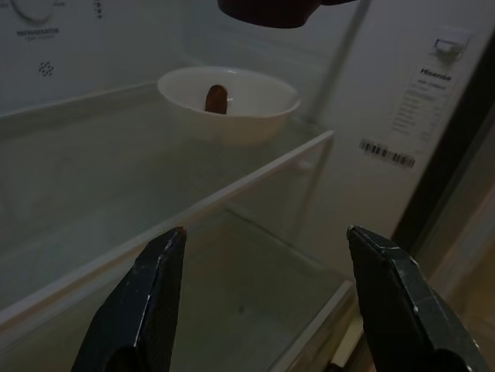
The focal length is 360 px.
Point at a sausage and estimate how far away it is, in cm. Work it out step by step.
Location: (216, 98)
Edge pixels: (206, 97), (227, 100)
Apparent size = sqrt((227 - 206)^2 + (100 - 97)^2) = 21 px
Physical size: about 2.3 cm
Distance = focal length * physical size / apparent size = 360 * 2.3 / 21 = 39.4 cm
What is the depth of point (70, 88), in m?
0.41
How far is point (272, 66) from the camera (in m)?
0.44
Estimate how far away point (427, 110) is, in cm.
37.0
